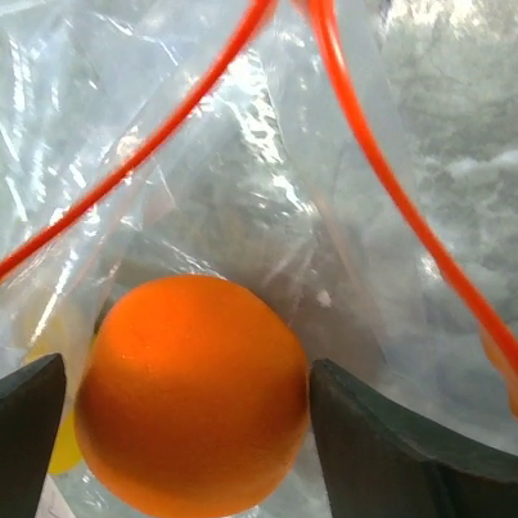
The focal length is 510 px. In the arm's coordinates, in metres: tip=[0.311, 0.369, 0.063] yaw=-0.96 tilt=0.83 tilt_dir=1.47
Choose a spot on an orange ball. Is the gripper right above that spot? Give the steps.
Orange ball: pixel (193, 408)
Where the gripper would land: (183, 368)
Gap right in the image ~ 0.015 m
Gap up in the image ~ -0.002 m
Image right, in the arm's axes = (cos(yaw), sin(yaw)) = (cos(-0.96), sin(-0.96)) = (0.574, -0.819)
Image up, in the arm's axes = (-sin(yaw), cos(yaw)) = (0.819, 0.574)
Move = gap right * image right + gap up * image up = 0.015 * (0.574, -0.819) + (-0.002) * (0.819, 0.574) = (0.007, -0.013) m
New position = tip + move = (0.311, 0.369) + (0.007, -0.013) = (0.318, 0.356) m
Distance to move = sqrt(0.007**2 + (-0.013)**2) = 0.015 m
Lined up (within 0.02 m)? 0.015 < 0.02, so yes
